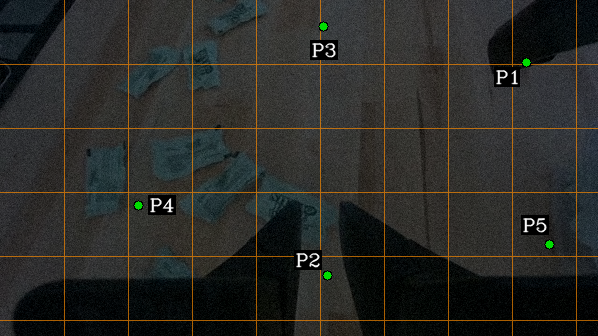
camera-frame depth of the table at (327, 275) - 7 in
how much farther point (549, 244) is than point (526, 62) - 3 in
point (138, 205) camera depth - 9 in
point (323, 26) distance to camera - 11 in
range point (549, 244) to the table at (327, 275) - 5 in
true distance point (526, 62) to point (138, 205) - 9 in
